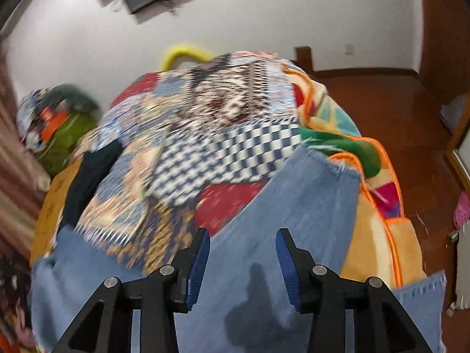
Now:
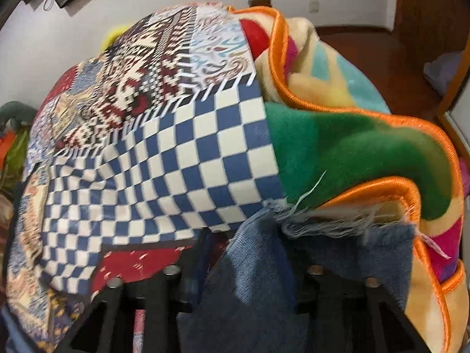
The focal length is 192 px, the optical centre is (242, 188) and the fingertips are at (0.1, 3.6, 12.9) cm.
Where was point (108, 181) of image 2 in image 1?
[214, 152]
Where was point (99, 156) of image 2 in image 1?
[207, 138]
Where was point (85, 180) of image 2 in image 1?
[196, 149]
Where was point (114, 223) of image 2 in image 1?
[215, 172]
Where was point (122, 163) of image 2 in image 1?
[226, 144]
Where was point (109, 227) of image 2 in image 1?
[210, 174]
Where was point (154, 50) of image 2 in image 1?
[247, 90]
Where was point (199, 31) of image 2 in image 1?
[271, 85]
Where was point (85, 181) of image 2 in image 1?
[196, 150]
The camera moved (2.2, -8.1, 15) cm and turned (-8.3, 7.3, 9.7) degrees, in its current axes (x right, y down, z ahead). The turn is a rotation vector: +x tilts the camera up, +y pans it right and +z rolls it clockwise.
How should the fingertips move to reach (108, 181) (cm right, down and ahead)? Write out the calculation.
Same point in image 1: (214, 152)
Lens distortion: too large to triangulate
Depth ~ 15.1 cm
Right of the camera ~ -12.7 cm
Down from the camera ~ -0.6 cm
From the fingertips = (right, down, depth) - fingertips = (-12.7, -0.6, 15.1) - (0.1, 3.6, 12.9) = (-12.8, -4.2, 2.2) cm
Between the fingers? no
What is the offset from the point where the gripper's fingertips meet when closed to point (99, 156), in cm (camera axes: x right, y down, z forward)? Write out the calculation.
Same point in image 1: (207, 138)
Lens distortion: too large to triangulate
Depth ~ 14.9 cm
Right of the camera ~ -14.1 cm
Down from the camera ~ -3.2 cm
From the fingertips = (right, down, depth) - fingertips = (-14.1, -3.2, 14.9) - (0.1, 3.6, 12.9) = (-14.2, -6.8, 2.0) cm
Between the fingers? no
